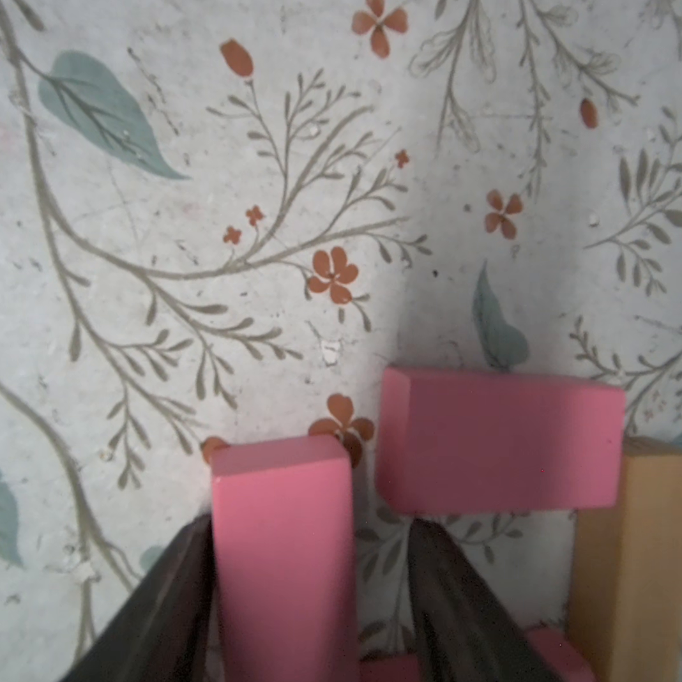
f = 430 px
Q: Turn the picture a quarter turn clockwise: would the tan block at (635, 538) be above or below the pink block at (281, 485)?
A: Below
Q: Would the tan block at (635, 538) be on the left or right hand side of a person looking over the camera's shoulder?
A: Right
